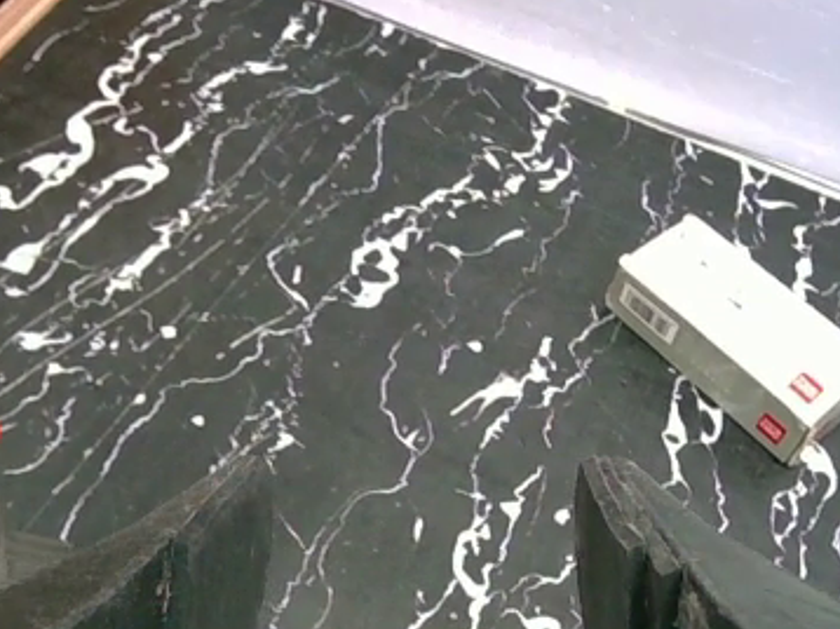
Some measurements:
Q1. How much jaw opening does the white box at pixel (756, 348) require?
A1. about 0.060 meters

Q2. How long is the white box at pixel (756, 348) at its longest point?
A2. about 0.116 meters

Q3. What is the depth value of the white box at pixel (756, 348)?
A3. about 0.401 meters

